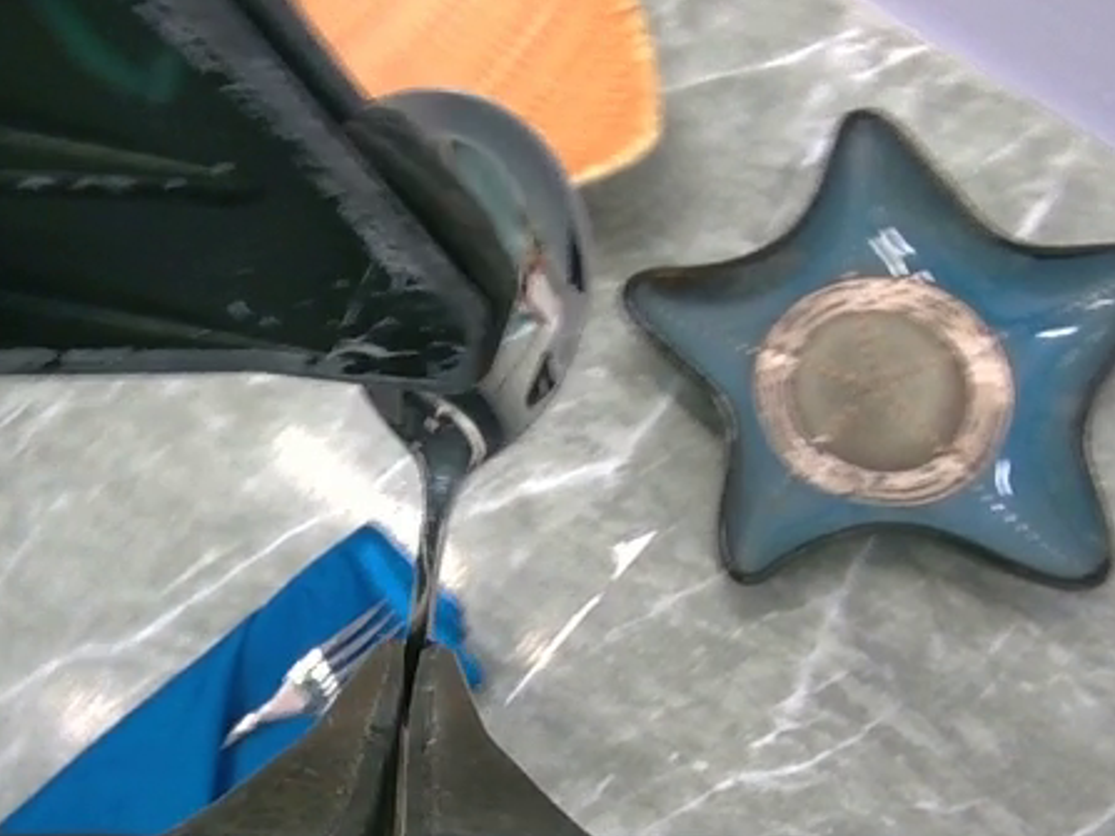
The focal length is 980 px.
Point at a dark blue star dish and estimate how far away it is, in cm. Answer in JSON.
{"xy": [901, 393], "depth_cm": 42.6}
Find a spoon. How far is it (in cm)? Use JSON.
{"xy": [515, 293], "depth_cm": 12.7}
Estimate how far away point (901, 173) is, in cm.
42.0
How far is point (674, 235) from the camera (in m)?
0.47
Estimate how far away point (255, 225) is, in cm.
11.5
